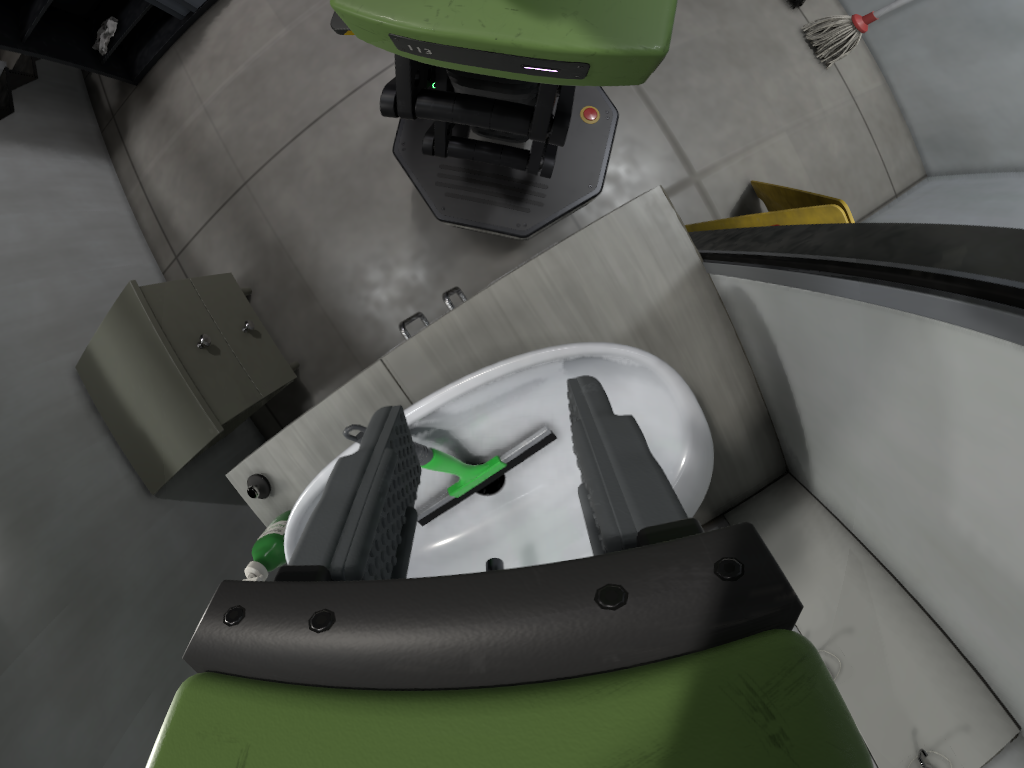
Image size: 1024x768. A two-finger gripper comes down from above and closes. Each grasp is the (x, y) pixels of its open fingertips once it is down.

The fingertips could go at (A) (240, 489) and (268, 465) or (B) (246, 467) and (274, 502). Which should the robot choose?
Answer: B

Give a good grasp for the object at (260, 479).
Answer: [[246, 470], [273, 499]]

